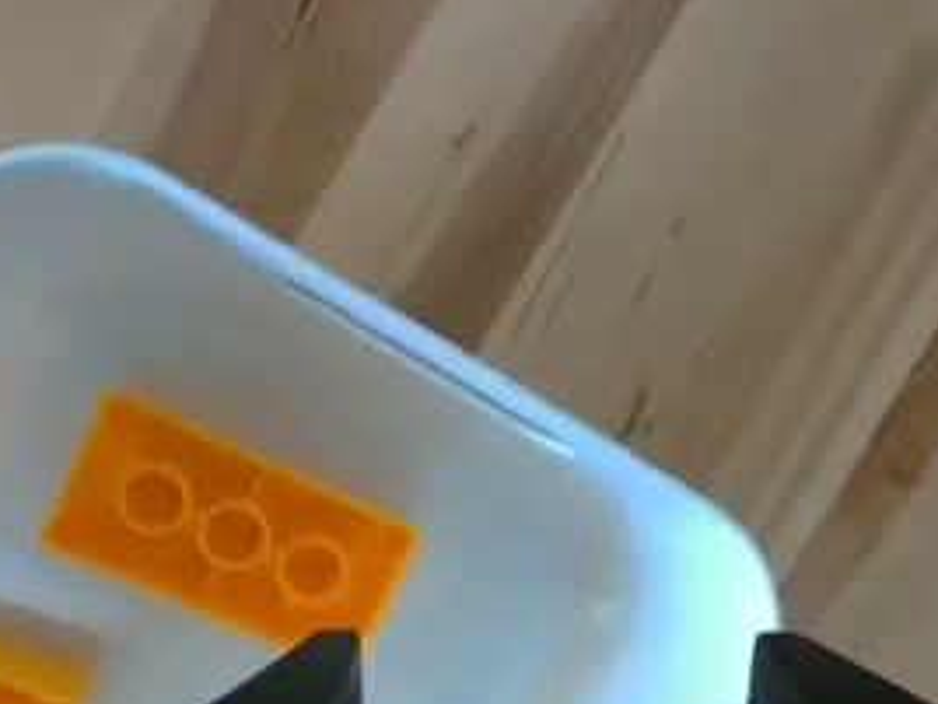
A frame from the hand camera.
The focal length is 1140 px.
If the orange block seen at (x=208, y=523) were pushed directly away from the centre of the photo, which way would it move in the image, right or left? left
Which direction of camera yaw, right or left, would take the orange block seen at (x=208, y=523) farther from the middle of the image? right
